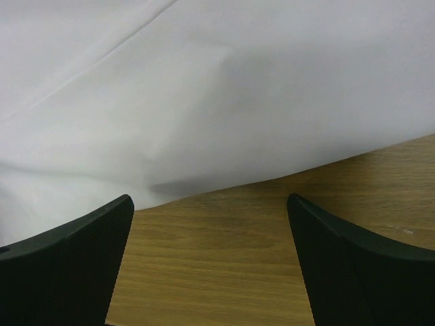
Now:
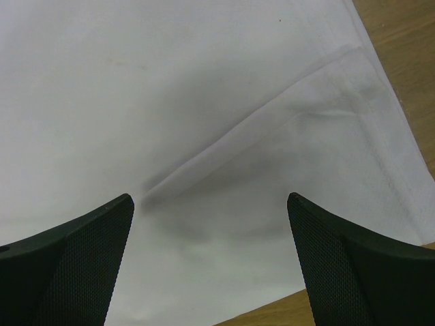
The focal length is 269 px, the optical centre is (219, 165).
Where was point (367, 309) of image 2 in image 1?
on the gripper
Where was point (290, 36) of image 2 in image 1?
out of view
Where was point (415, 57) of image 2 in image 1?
out of view
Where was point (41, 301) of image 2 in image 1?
on the gripper
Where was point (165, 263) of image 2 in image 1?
[154, 130]
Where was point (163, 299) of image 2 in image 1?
[145, 175]
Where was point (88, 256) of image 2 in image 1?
on the gripper
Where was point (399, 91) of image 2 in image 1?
out of view
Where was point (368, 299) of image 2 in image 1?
on the gripper
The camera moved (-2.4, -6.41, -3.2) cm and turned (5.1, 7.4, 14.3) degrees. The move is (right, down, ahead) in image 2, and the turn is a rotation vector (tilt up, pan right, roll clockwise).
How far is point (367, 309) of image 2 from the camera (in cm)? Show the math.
In image 1: it moves with the camera, so can't triangulate
Depth by eye ≈ 7.0 cm
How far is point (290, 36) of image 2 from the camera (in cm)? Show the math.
In image 1: out of view, so can't triangulate
Depth by eye ≈ 13.3 cm
